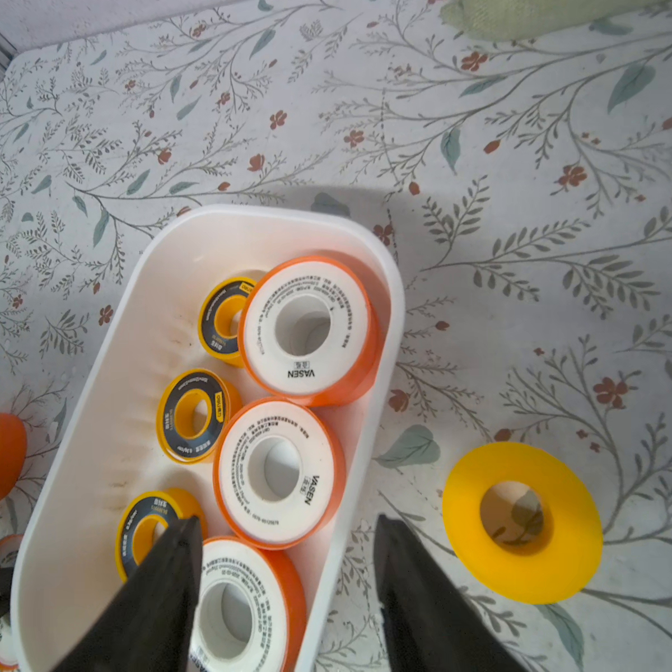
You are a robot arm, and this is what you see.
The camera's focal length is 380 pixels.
Operator: Compute the distance along the gripper's forward axis from the finger tips to the white storage box at x=101, y=420. Answer in cm. Digits only.
Robot: 12.2
Operator: How far is the white storage box at x=101, y=420 laterally from where the fingertips are, in cm? Digits only. Count right as positive.
Robot: -11.6
